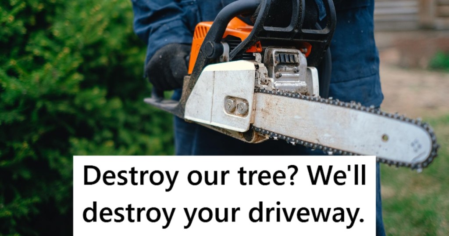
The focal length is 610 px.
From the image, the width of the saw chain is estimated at 82 mm.
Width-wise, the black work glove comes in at 107 mm.
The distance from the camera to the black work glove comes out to 1266 mm.
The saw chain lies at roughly 953 mm from the camera.
